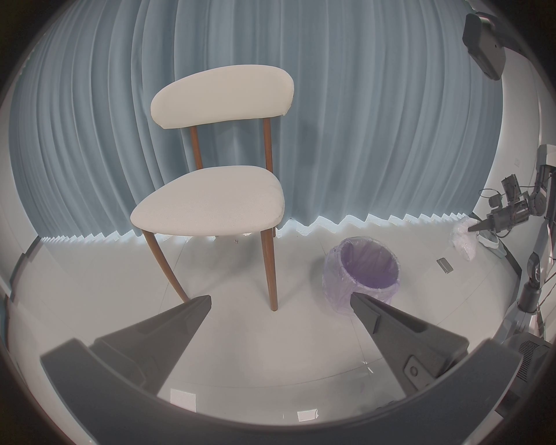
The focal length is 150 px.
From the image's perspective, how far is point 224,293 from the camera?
0.653 meters

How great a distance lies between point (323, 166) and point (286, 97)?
16.20 inches

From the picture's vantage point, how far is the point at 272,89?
0.356m

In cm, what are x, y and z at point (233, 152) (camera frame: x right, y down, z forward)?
(-19.7, -31.3, 61.2)

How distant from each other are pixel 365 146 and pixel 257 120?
1.776 ft

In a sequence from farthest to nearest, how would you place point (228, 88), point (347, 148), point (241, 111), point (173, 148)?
1. point (347, 148)
2. point (173, 148)
3. point (241, 111)
4. point (228, 88)

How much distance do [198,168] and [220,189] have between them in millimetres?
338

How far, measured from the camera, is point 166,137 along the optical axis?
50.8cm

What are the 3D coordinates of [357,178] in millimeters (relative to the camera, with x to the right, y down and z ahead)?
(445, -251, 765)

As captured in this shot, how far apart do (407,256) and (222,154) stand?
1.180 meters

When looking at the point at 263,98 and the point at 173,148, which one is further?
the point at 173,148

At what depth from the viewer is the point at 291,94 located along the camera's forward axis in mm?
352

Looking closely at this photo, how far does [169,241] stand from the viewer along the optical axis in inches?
37.57

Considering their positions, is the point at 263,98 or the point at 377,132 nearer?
the point at 263,98

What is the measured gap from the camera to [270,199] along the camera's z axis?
12.57 inches

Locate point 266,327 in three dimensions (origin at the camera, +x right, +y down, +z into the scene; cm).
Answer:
(-4.7, 42.1, 52.6)

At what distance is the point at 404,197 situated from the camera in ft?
2.736

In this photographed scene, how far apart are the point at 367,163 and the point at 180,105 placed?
2.852 feet

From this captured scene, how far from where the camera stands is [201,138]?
0.554m

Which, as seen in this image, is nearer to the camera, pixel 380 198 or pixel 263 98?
pixel 263 98

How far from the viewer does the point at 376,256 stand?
55.5 cm

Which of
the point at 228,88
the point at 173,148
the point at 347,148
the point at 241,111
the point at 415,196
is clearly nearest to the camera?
the point at 228,88

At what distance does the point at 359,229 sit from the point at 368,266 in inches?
17.00
